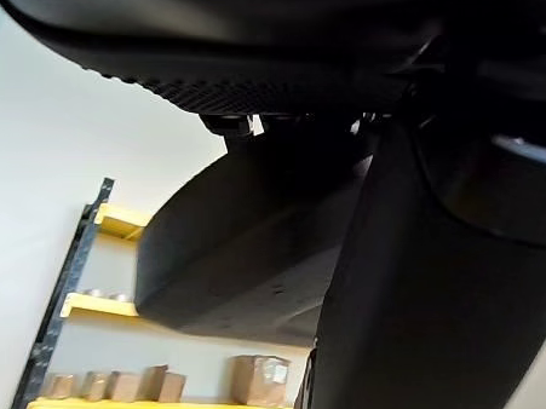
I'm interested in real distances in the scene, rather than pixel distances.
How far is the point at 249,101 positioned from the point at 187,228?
0.068 metres

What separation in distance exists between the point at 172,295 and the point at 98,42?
0.102m

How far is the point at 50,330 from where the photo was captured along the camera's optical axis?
147.2cm

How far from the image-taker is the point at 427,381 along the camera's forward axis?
0.076 meters

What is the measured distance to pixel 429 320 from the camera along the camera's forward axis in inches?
2.70

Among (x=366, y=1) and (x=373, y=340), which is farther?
(x=373, y=340)

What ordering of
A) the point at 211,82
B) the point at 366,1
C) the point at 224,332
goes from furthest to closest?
the point at 224,332
the point at 211,82
the point at 366,1

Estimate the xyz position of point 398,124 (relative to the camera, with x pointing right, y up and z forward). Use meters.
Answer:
(0.023, 0.015, 0.065)

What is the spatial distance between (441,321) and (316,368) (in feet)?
0.139

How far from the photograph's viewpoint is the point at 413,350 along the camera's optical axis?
7.2 cm

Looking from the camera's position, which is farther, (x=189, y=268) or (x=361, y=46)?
(x=189, y=268)

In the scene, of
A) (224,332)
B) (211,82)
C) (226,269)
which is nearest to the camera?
(211,82)

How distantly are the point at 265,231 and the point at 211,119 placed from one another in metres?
0.043

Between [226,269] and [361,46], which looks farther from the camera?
[226,269]

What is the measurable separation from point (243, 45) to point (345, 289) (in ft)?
0.181

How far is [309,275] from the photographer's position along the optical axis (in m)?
0.113

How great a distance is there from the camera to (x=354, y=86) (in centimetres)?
7.1

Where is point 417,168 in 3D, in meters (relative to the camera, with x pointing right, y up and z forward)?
(0.024, 0.006, 0.060)

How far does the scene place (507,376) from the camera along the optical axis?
2.97 inches

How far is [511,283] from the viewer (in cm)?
6.3

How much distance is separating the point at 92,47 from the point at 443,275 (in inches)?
2.87

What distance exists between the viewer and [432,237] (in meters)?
0.061

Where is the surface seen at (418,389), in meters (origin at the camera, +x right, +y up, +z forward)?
(0.031, -0.040, 0.078)
